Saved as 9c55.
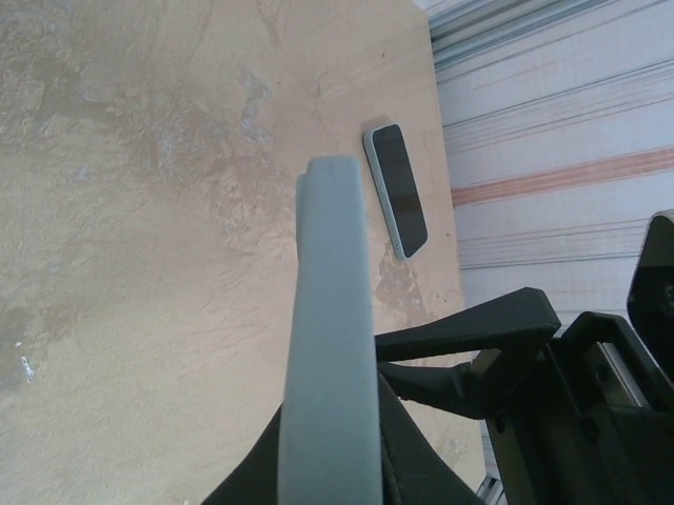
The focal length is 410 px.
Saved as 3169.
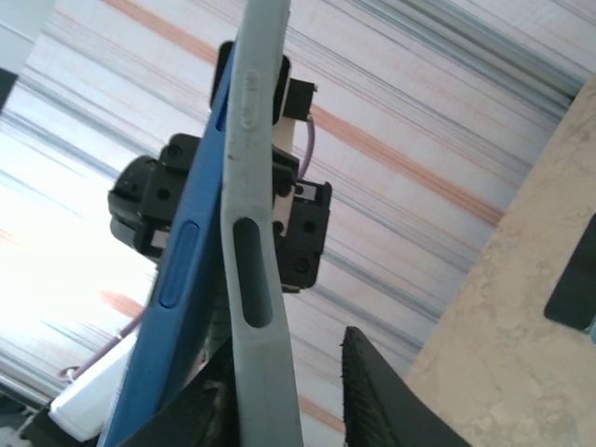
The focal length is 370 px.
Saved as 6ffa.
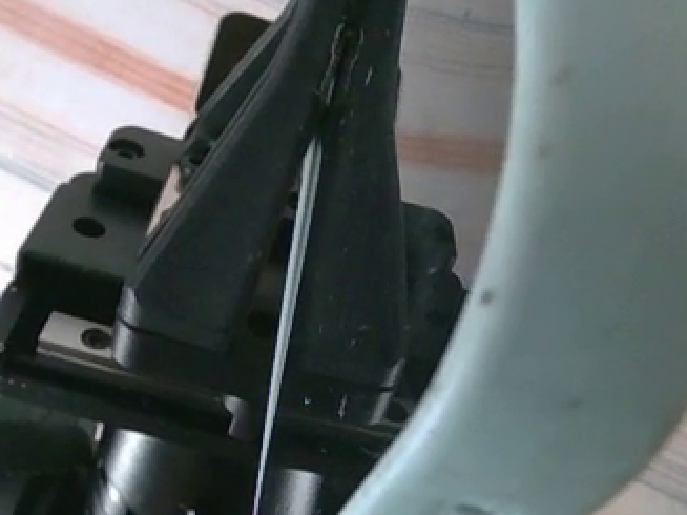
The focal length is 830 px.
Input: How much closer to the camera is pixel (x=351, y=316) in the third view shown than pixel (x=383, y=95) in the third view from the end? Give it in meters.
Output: 0.335 meters
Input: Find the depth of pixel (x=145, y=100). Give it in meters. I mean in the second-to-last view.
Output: around 0.718 meters
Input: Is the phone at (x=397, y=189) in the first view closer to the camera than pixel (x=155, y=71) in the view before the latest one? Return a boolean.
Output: true
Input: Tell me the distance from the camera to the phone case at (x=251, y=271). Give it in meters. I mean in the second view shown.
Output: around 0.076 meters
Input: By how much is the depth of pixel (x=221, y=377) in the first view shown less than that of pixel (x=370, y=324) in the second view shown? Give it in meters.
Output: 0.469 meters
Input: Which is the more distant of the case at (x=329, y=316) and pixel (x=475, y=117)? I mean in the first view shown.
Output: pixel (x=475, y=117)
